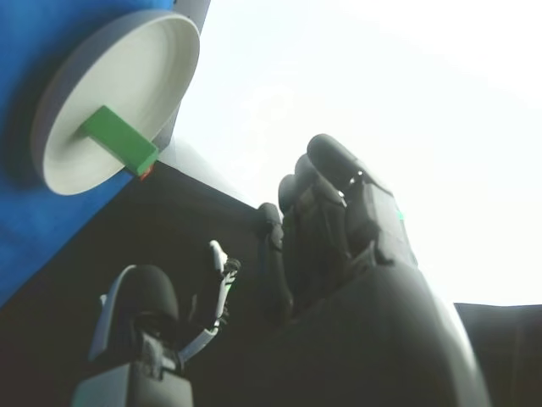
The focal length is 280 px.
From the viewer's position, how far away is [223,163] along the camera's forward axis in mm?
534

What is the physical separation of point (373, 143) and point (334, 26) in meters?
0.160

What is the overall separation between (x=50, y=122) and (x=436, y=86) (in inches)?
14.46

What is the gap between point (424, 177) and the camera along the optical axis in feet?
1.387

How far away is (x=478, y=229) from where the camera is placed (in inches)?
18.41

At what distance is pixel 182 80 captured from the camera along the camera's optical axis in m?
0.330

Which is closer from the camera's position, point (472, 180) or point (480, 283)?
point (472, 180)

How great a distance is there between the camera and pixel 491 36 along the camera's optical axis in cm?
27.2

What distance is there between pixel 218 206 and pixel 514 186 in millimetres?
488

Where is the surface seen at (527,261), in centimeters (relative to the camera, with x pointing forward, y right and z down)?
(48.7, 41.9, 7.9)

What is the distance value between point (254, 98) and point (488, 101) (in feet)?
0.971

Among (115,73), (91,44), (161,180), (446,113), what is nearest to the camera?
(91,44)

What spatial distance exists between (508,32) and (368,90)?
0.472ft

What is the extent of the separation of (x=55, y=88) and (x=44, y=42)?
2.6 cm

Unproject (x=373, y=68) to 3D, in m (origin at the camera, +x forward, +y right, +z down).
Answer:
(0.328, 0.098, -0.175)

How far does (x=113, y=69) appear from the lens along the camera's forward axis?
0.242m

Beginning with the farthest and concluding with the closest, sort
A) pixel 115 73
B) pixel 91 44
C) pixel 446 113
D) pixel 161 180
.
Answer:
1. pixel 161 180
2. pixel 446 113
3. pixel 115 73
4. pixel 91 44

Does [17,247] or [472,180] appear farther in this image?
[472,180]

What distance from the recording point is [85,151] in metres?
0.284

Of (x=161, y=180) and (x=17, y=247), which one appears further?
(x=161, y=180)

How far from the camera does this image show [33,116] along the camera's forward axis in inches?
7.70

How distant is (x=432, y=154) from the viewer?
1.276ft

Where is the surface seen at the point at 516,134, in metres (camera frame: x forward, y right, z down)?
(0.334, 0.274, -0.100)
